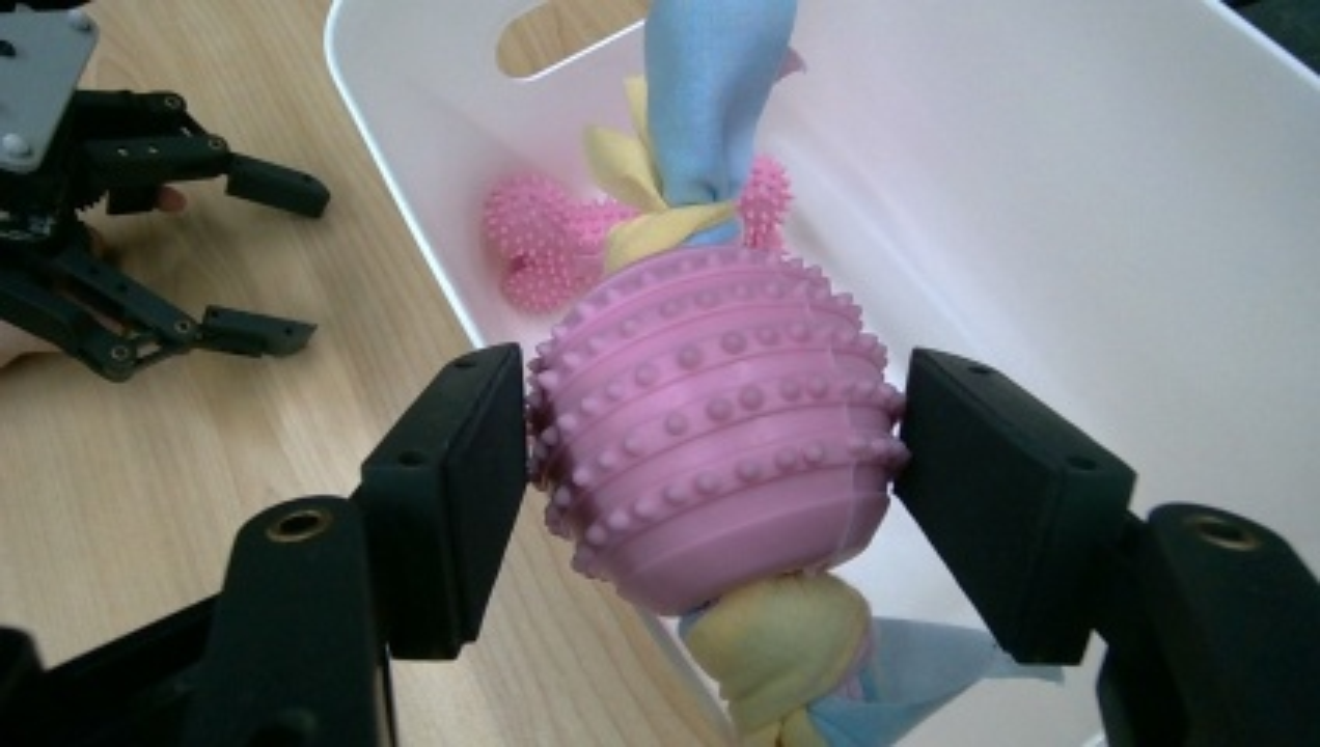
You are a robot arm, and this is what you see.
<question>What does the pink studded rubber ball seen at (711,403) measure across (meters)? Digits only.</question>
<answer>0.053</answer>
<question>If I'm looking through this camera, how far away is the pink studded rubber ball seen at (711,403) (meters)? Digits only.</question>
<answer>0.083</answer>
